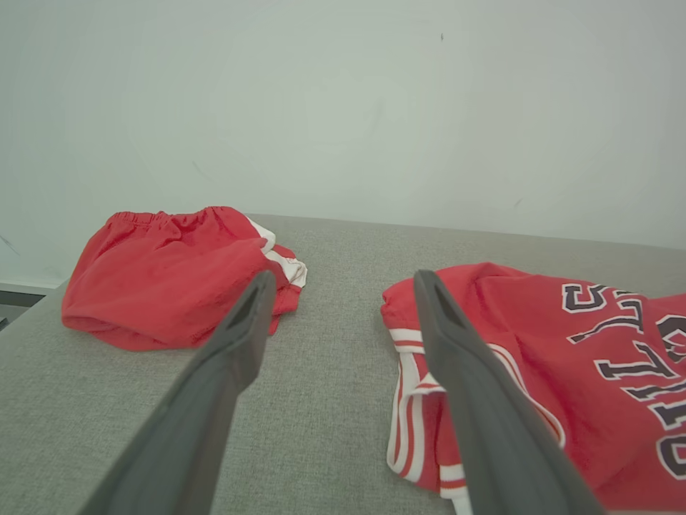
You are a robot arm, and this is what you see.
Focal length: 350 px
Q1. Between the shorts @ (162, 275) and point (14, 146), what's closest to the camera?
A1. shorts @ (162, 275)

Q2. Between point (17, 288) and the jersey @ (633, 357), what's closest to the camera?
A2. jersey @ (633, 357)

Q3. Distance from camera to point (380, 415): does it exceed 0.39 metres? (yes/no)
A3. No.

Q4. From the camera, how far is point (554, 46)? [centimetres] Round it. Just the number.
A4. 52

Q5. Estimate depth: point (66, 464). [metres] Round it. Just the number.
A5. 0.18

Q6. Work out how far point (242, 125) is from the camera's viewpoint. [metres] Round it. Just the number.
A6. 0.59

